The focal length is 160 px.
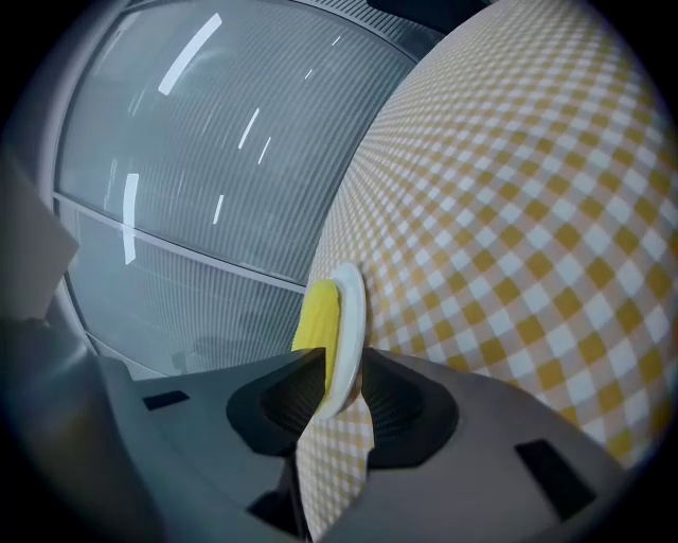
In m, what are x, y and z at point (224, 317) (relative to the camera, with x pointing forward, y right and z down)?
(0.597, -0.508, 0.210)

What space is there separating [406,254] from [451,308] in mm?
59

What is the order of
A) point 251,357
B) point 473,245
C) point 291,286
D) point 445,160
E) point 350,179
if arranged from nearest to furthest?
point 473,245, point 445,160, point 350,179, point 291,286, point 251,357

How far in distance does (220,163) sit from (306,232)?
360 mm

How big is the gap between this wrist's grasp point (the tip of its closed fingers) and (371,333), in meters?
0.042

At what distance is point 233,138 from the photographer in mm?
346

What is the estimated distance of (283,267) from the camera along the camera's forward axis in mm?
578

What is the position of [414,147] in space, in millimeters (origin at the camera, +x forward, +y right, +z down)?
(149, 87, -141)

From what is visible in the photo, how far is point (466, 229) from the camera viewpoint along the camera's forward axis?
0.081 metres

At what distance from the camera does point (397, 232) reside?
142 mm

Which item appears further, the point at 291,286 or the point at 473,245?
the point at 291,286

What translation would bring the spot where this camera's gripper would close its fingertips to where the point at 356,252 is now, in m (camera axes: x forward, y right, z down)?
(0.100, 0.028, -0.075)

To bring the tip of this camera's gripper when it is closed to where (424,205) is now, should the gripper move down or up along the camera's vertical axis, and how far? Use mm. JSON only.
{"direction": "up", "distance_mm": 107}

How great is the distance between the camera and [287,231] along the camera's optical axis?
0.522 meters

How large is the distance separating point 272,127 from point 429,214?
0.531m

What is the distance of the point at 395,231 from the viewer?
0.475 feet

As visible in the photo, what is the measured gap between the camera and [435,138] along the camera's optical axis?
120 millimetres

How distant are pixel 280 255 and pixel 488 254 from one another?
0.569 metres

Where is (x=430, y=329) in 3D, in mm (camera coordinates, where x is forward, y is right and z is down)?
(86, 55, 36)

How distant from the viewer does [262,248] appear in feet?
1.727

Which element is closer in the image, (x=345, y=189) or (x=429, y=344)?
(x=429, y=344)

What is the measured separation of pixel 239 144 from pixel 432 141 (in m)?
0.522

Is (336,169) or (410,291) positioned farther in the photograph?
(336,169)

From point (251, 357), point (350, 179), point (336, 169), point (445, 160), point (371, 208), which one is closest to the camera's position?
point (445, 160)

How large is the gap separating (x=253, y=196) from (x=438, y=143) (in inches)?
19.87

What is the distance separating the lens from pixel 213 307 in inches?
22.21

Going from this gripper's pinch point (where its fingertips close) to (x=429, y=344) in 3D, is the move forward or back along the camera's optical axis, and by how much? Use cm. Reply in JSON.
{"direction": "back", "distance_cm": 2.4}
